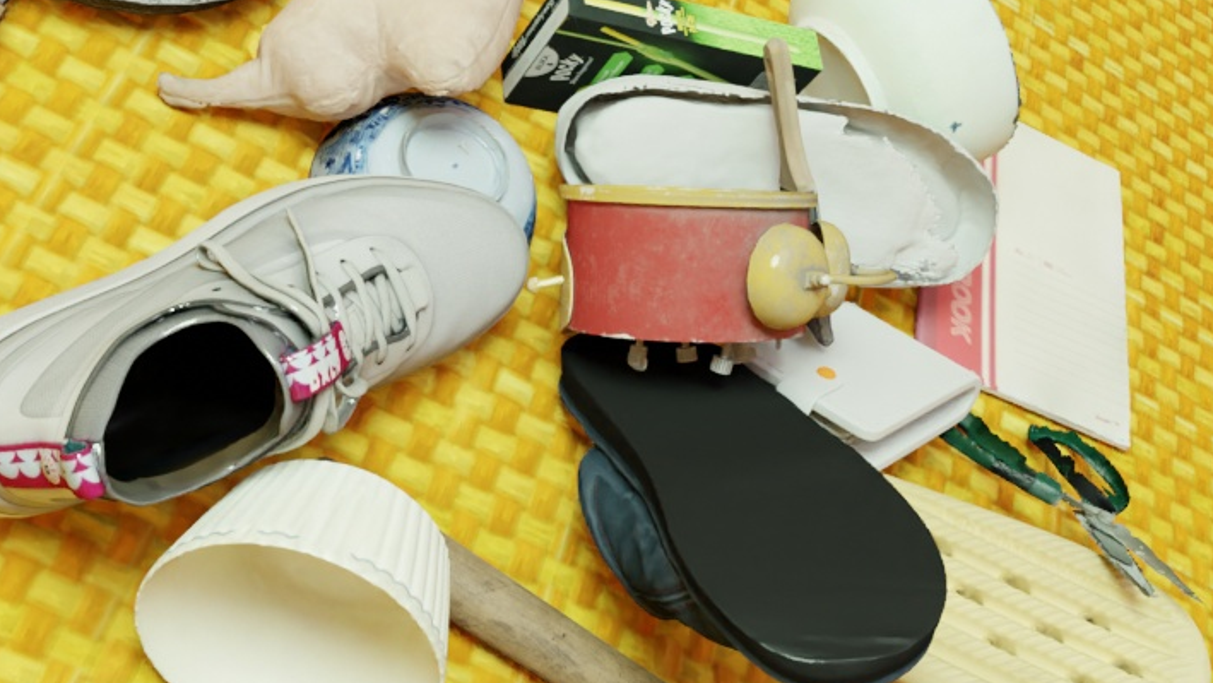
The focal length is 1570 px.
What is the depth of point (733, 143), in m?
0.782
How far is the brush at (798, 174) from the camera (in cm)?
76.9
